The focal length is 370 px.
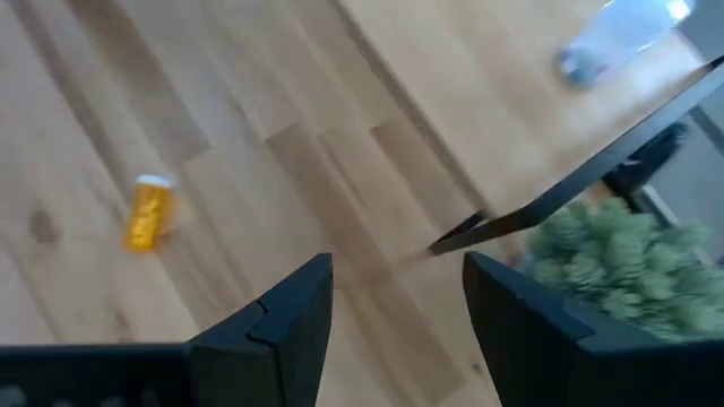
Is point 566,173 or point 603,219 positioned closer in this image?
point 566,173

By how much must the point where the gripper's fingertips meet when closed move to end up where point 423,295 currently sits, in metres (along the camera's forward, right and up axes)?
(0.230, 0.040, -0.066)

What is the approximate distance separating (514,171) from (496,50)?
0.080 metres

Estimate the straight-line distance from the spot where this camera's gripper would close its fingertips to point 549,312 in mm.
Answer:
47

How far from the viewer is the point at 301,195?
1.126ft

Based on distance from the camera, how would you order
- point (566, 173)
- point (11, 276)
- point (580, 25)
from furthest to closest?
point (11, 276)
point (580, 25)
point (566, 173)

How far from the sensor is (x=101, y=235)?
311 mm

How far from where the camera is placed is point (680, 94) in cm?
22.6

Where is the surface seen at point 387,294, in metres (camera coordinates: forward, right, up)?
(0.334, 0.016, -0.082)

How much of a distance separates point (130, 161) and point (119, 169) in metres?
0.012

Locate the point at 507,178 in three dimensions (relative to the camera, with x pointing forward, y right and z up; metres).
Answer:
(0.213, 0.080, 0.016)

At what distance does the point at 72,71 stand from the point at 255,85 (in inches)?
6.53

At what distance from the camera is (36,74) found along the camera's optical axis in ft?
1.095

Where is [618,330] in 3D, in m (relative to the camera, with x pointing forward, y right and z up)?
(0.062, 0.042, -0.021)

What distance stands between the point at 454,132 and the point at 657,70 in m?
0.155

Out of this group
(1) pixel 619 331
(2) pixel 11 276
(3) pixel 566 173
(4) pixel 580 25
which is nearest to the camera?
(1) pixel 619 331

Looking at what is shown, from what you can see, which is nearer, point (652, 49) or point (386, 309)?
point (652, 49)

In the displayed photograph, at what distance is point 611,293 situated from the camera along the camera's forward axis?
23.7 cm

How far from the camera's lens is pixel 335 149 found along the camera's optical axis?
358 millimetres

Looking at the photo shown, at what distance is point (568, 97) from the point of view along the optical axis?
23.1 cm

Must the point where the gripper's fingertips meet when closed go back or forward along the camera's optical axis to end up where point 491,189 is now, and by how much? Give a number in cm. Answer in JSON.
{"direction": "forward", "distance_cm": 10.1}

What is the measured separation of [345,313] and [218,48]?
28.7 centimetres

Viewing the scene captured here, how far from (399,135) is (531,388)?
0.317 metres

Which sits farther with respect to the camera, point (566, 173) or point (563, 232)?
point (563, 232)

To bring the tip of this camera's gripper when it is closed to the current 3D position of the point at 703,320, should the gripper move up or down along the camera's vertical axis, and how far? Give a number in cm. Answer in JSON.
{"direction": "down", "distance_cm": 5.4}

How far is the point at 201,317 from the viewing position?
12.15 inches

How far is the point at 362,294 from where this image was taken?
1.087 feet
